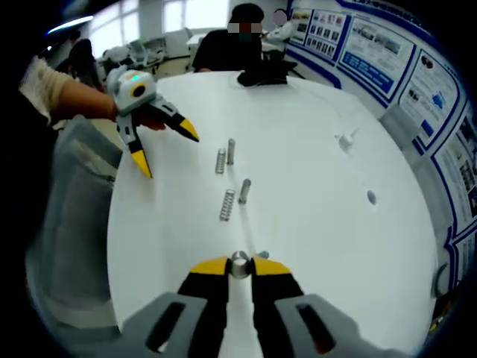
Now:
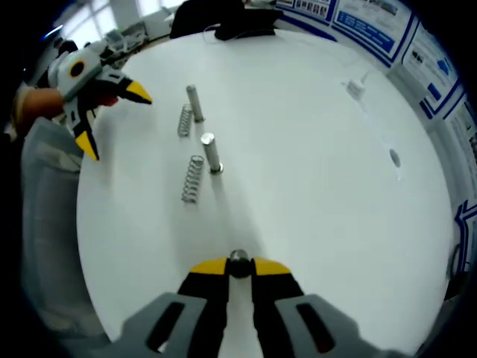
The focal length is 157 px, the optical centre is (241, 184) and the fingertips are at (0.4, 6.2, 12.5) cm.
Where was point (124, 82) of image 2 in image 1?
[177, 117]
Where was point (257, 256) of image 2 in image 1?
[257, 257]
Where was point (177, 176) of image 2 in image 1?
[215, 202]
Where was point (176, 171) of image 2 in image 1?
[214, 199]
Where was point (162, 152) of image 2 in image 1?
[203, 182]
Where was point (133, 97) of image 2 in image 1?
[183, 132]
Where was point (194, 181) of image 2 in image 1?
[229, 207]
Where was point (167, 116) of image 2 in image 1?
[204, 154]
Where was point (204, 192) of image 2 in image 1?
[233, 215]
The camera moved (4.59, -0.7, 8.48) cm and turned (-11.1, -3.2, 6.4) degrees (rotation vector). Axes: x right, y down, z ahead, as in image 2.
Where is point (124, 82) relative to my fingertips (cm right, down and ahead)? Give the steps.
Match in image 1: (177, 117)
Lens distortion: too large to triangulate
Estimated depth ≈ 13.5 cm
Right of the camera ≈ -15.9 cm
Down from the camera ≈ -14.0 cm
From the fingertips = (right, down, depth) − fingertips = (-15.9, -14.0, 13.5) − (0.4, 6.2, 12.5) = (-16.3, -20.2, 1.0) cm
Between the fingers? no
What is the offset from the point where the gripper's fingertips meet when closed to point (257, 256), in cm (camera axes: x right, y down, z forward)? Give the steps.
Match in image 1: (257, 257)
Lens distortion: too large to triangulate
Estimated depth ≈ 14.3 cm
Right of the camera ≈ 1.6 cm
Down from the camera ≈ 7.0 cm
From the fingertips = (right, down, depth) − fingertips = (1.6, 7.0, 14.3) − (0.4, 6.2, 12.5) = (1.2, 0.8, 1.8) cm
Between the fingers? no
